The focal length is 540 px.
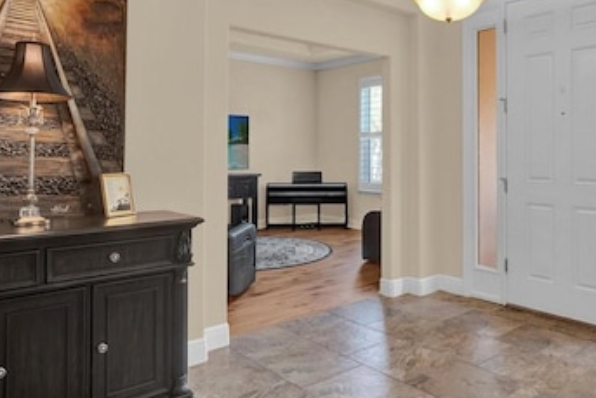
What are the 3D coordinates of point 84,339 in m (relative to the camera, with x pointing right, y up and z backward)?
(-0.95, -0.62, -2.61)

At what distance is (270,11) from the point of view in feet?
12.8

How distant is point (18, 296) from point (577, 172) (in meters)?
3.71

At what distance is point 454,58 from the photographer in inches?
186

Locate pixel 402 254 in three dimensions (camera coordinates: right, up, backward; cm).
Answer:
(98, -50, -506)

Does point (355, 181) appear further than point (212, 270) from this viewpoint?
Yes

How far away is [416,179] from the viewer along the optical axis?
4.97 metres

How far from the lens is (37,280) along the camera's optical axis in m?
2.47

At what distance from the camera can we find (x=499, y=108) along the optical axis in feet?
14.7

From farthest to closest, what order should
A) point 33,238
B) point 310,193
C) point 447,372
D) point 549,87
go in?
point 310,193 → point 549,87 → point 447,372 → point 33,238

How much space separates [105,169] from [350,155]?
6.69 m

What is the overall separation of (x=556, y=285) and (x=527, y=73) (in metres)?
1.71

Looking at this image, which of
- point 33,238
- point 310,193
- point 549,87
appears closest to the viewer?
point 33,238

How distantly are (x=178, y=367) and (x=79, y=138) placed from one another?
51.4 inches

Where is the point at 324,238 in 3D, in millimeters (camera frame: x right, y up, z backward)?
(416, -574, -8254)

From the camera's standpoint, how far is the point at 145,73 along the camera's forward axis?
3178 millimetres

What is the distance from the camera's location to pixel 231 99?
9.00 meters

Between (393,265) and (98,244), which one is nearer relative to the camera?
(98,244)

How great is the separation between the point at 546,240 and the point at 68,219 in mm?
3442

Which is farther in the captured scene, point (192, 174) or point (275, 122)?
point (275, 122)

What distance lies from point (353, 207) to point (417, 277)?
14.5ft

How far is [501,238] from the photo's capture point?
15.0ft

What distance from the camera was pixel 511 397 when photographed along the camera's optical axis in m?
2.96
